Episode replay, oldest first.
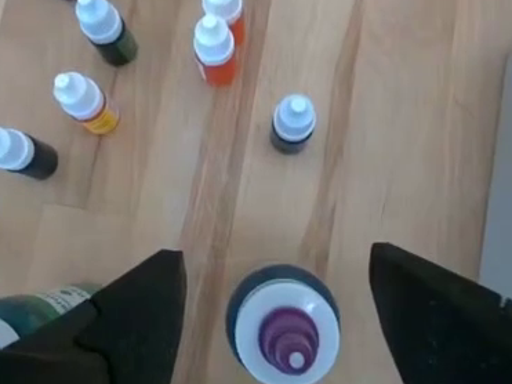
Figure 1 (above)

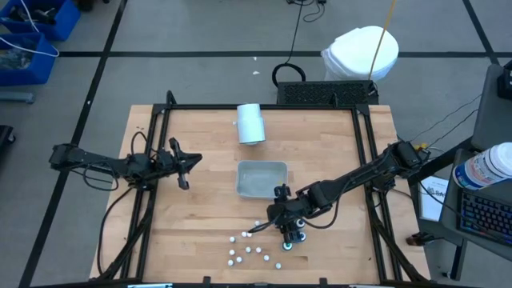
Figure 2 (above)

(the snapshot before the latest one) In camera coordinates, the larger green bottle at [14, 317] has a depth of 13.2 centimeters.
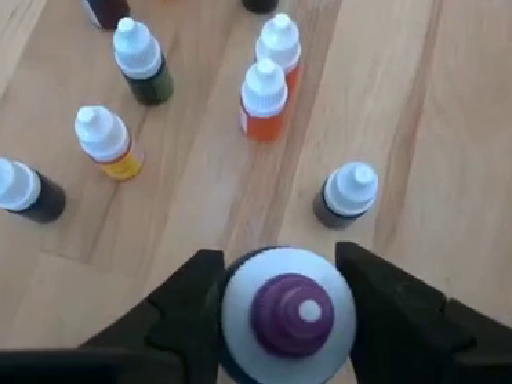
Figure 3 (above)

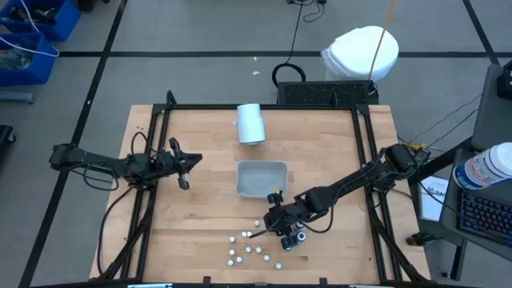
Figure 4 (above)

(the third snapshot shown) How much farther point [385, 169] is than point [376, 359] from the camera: 11.3 centimeters.
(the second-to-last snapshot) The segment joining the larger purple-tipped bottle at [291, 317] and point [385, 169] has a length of 12.8 centimeters.
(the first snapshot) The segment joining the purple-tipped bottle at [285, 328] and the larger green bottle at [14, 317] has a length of 8.2 centimeters.
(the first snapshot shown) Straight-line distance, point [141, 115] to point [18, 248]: 8.8 centimeters.
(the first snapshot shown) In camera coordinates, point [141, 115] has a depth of 22.2 centimeters.
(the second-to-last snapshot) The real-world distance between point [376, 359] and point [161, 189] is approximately 13.0 centimeters.
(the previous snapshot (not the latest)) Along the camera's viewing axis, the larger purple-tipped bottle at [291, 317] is 8.2 centimeters out.
